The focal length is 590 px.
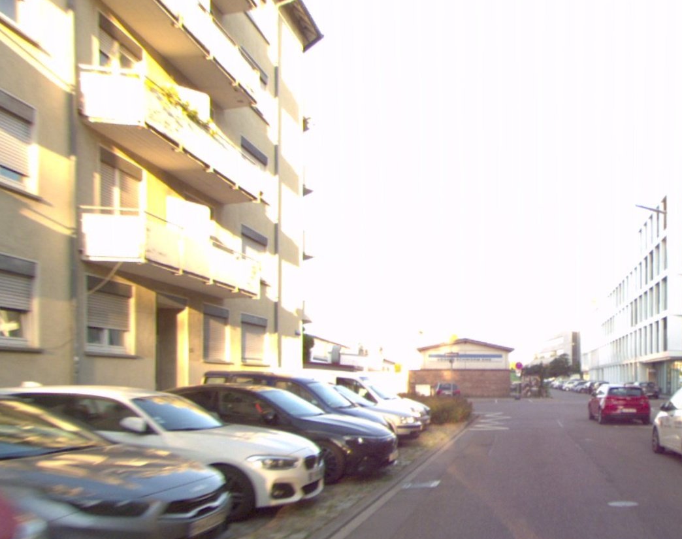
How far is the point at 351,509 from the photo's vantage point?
7.85m

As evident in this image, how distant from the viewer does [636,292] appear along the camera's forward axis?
2336 inches

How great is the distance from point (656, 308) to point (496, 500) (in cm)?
4858

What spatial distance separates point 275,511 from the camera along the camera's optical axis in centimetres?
673

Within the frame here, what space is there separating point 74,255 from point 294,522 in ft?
28.8

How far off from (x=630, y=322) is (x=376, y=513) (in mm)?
62428

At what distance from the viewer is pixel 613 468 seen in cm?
996

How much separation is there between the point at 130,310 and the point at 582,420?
15.9 m

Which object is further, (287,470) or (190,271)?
(190,271)

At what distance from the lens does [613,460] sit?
10.9m

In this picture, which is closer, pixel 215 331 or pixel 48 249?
pixel 48 249

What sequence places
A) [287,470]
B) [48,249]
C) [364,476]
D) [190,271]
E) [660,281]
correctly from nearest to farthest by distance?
[287,470]
[364,476]
[48,249]
[190,271]
[660,281]

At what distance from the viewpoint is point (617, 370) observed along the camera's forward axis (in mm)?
70617

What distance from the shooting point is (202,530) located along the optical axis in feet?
16.3

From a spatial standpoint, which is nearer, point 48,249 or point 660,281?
point 48,249

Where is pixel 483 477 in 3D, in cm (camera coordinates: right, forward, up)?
(245, 991, -360)

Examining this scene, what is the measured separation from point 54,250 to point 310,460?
818cm

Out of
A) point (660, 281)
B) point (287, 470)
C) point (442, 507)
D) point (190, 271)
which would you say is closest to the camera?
point (287, 470)

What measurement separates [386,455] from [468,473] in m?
2.15

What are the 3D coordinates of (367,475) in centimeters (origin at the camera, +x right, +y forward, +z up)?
(40, 905, -313)

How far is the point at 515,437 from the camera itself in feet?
53.7

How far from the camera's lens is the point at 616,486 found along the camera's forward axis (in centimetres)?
829

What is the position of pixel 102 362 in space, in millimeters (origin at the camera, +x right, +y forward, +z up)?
(-4734, 14579, -2106)
